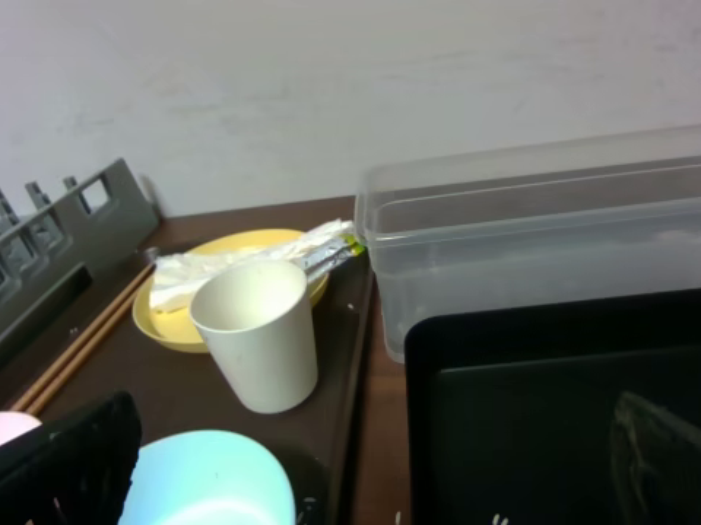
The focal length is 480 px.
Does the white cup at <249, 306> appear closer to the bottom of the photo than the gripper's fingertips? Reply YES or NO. NO.
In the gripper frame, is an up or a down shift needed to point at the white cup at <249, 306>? In the gripper's own frame, the vertical direction toward the white cup at <249, 306> is down.
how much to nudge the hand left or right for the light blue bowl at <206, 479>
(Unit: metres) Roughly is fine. Approximately 0.09 m left.
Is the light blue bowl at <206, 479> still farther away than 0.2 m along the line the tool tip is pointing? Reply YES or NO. NO
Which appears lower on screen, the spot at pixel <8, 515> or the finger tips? In the camera image, the spot at pixel <8, 515> appears lower than the finger tips.
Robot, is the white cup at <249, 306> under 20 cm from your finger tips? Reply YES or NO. NO
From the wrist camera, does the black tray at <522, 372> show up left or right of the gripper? The black tray at <522, 372>? right.
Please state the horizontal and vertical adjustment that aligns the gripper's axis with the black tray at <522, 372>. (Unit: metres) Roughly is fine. The gripper should go 0.10 m right and 0.13 m down.
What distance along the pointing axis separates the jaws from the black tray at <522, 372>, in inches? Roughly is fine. Something like 7 in.
